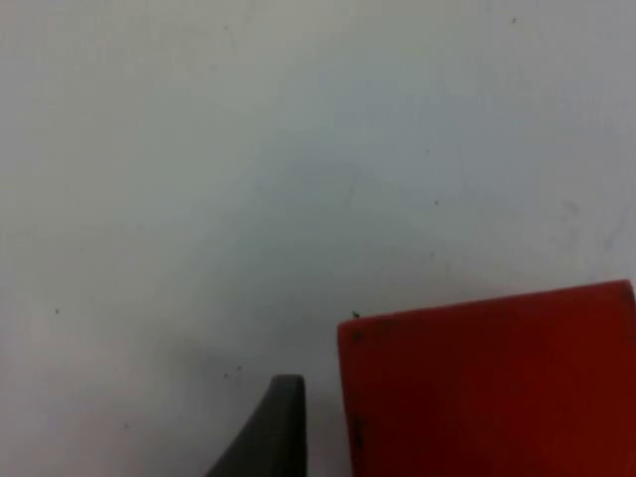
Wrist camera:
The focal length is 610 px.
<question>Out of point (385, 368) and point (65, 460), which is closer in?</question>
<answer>That's point (385, 368).</answer>
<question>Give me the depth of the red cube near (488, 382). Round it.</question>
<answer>It's roughly 9 centimetres from the lens.</answer>
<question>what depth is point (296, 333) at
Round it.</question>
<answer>Approximately 16 centimetres.</answer>
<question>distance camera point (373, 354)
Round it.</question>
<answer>About 10 centimetres.</answer>
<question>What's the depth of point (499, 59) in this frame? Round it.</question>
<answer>16 centimetres from the camera.</answer>
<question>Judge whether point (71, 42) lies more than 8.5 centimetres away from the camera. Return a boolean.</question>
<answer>True</answer>
